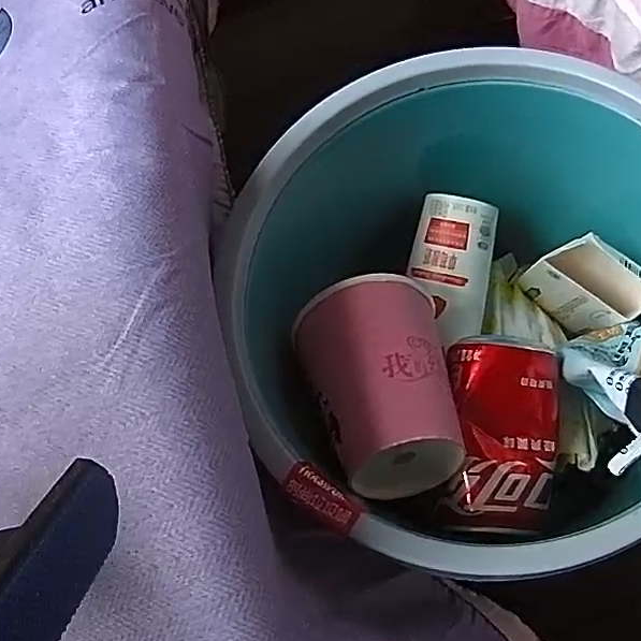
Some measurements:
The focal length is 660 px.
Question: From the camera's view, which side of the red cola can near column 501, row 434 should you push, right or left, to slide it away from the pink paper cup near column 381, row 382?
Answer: left

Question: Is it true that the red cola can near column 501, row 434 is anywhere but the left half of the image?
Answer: yes

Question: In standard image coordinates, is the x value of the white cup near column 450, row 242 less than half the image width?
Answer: no

